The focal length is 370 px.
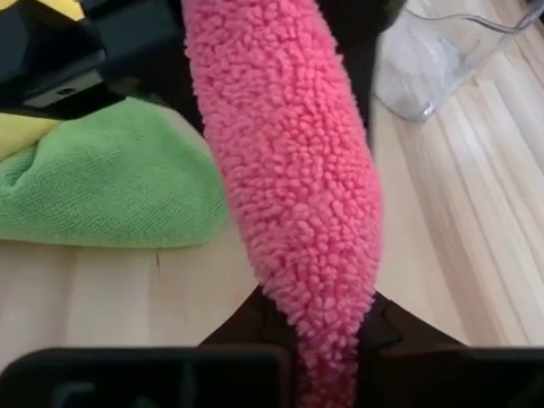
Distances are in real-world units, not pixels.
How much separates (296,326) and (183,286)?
0.538ft

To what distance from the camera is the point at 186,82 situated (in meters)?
0.113

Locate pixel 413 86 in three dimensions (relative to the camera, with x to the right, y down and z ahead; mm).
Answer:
(125, -104, 323)

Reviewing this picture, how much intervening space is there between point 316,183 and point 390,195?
228 millimetres

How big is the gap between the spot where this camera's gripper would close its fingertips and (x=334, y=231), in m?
0.037

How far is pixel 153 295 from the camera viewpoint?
21.6 centimetres

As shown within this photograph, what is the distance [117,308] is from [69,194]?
0.225 feet

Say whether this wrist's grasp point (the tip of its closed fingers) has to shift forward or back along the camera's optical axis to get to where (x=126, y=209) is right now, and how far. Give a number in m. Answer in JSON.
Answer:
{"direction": "forward", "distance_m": 0.094}

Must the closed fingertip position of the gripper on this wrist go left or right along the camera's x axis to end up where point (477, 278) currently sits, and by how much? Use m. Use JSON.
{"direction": "right", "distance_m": 0.140}

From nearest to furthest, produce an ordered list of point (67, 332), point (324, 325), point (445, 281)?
point (324, 325), point (67, 332), point (445, 281)

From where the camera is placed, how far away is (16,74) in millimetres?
105

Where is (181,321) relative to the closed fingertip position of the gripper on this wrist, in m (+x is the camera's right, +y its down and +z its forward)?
(-0.064, 0.048, 0.103)

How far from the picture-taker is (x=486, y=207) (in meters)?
0.302

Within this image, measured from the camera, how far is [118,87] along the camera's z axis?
11.1cm

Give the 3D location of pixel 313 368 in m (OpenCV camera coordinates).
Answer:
(0.008, 0.032, 0.071)

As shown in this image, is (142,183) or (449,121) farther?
(449,121)

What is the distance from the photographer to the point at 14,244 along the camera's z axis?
213 millimetres

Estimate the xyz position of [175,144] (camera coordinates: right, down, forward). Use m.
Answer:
(-0.063, -0.039, 0.241)

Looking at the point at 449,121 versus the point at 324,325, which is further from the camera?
the point at 449,121

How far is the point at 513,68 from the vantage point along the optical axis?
0.408m

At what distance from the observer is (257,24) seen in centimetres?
7.8

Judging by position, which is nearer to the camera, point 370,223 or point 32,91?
point 370,223

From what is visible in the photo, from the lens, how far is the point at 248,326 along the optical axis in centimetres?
6.4

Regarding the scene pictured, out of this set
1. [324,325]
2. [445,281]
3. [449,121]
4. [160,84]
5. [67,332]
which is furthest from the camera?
[449,121]

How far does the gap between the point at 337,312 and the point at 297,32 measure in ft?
0.192

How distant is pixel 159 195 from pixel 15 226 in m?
0.073

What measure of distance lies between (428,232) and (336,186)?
22.9 cm
